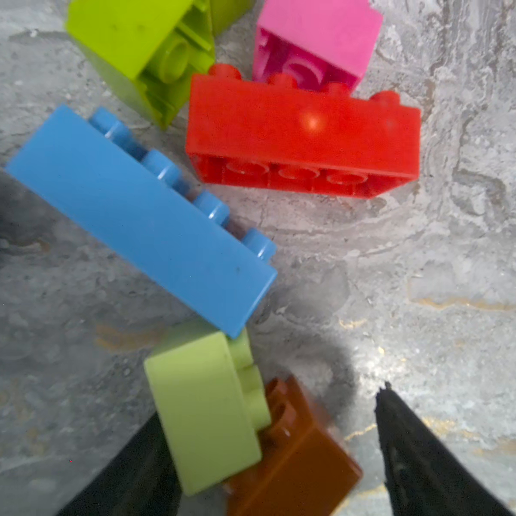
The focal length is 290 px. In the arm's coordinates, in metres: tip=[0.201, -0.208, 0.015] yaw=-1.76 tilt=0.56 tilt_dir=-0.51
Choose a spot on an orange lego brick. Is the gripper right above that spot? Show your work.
Orange lego brick: at (305, 475)
Where the gripper would land: (286, 407)
Gap right in the image ≈ 0.000 m
Gap up in the image ≈ -0.006 m
Image right, in the arm's axes = (cos(yaw), sin(yaw)) = (cos(-1.76), sin(-1.76)) = (-0.188, -0.982)
Image up, in the arm's axes = (-sin(yaw), cos(yaw)) = (0.982, -0.188)
Move = gap right × image right + gap up × image up = 0.000 × (-0.188, -0.982) + (-0.006) × (0.982, -0.188) = (-0.006, 0.001) m
New position = tip + move = (0.201, -0.208) + (-0.006, 0.001) = (0.195, -0.207) m
Distance to move = √((-0.006)² + 0.001²) = 0.006 m
Lined up (within 0.02 m)? 0.006 < 0.02, so yes
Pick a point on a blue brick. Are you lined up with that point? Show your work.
Blue brick: at (118, 190)
Where the gripper would land: (286, 407)
Gap right in the image ≈ -0.044 m
Gap up in the image ≈ 0.061 m
Image right, in the arm's axes = (cos(yaw), sin(yaw)) = (cos(-1.76), sin(-1.76)) = (-0.188, -0.982)
Image up, in the arm's axes = (-sin(yaw), cos(yaw)) = (0.982, -0.188)
Move = gap right × image right + gap up × image up = -0.044 × (-0.188, -0.982) + 0.061 × (0.982, -0.188) = (0.068, 0.032) m
New position = tip + move = (0.201, -0.208) + (0.068, 0.032) = (0.269, -0.176) m
Distance to move = √(0.068² + 0.032²) = 0.075 m
Lined up (within 0.02 m)? 0.075 ≥ 0.02, so no
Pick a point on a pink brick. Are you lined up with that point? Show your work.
Pink brick: at (316, 38)
Where the gripper would land: (286, 407)
Gap right in the image ≈ 0.004 m
Gap up in the image ≈ 0.102 m
Image right, in the arm's axes = (cos(yaw), sin(yaw)) = (cos(-1.76), sin(-1.76)) = (-0.188, -0.982)
Image up, in the arm's axes = (-sin(yaw), cos(yaw)) = (0.982, -0.188)
Move = gap right × image right + gap up × image up = 0.004 × (-0.188, -0.982) + 0.102 × (0.982, -0.188) = (0.099, -0.023) m
New position = tip + move = (0.201, -0.208) + (0.099, -0.023) = (0.300, -0.231) m
Distance to move = √(0.099² + (-0.023)²) = 0.102 m
Lined up (within 0.02 m)? 0.102 ≥ 0.02, so no
